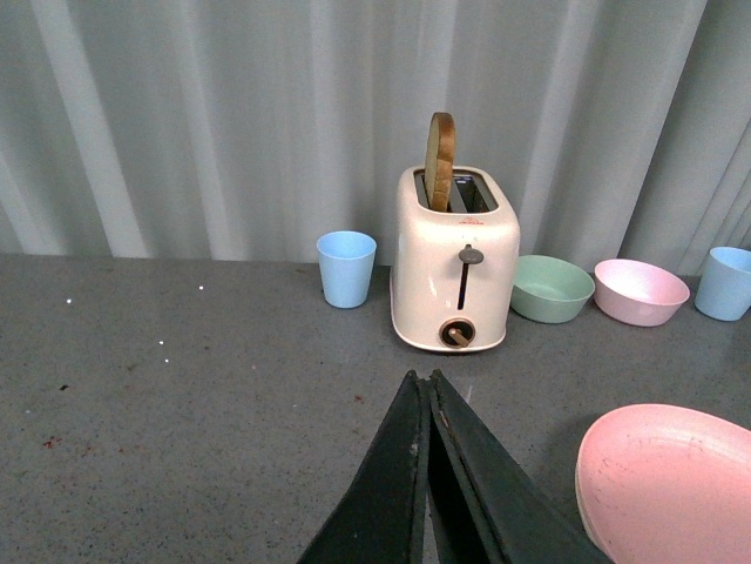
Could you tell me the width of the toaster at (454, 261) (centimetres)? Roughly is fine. Close to 13 cm.
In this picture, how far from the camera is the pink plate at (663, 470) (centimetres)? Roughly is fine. Approximately 41 cm.
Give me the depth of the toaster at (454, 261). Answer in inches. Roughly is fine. The toaster at (454, 261) sits about 19 in away.
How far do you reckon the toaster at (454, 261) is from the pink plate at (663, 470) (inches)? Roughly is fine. approx 10 in
